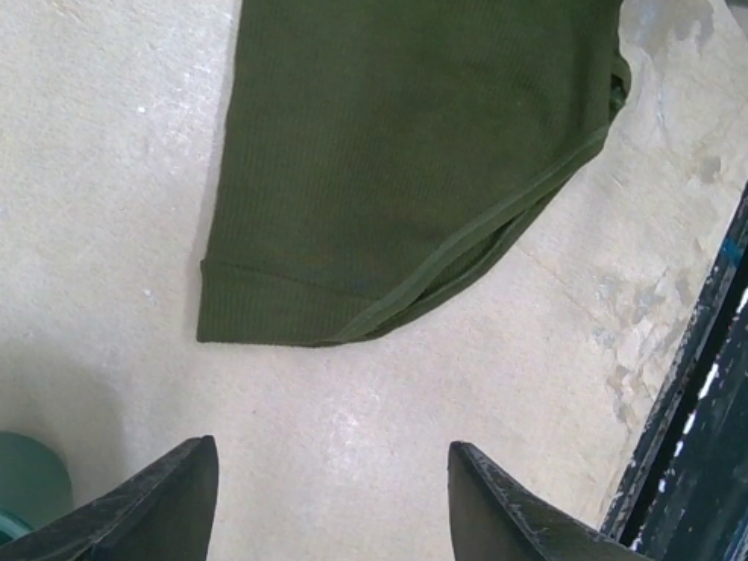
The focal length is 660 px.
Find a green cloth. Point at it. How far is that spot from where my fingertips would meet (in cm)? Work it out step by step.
Where the fingertips would meet: at (331, 453), depth ≈ 14.8 cm
Green cloth: at (428, 94), depth ≈ 25.5 cm
Ahead = object depth - fingertip depth = 25.5 - 14.8 = 10.7 cm
Right of the fingertips ≈ 3.3 cm
Down from the fingertips ≈ -12.2 cm
Straight-line distance = √(ahead² + right² + down²) = √(10.7² + 3.3² + (-12.2)²) = 16.6 cm
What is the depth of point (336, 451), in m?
0.279
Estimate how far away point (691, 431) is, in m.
0.327
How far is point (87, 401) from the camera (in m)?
0.246
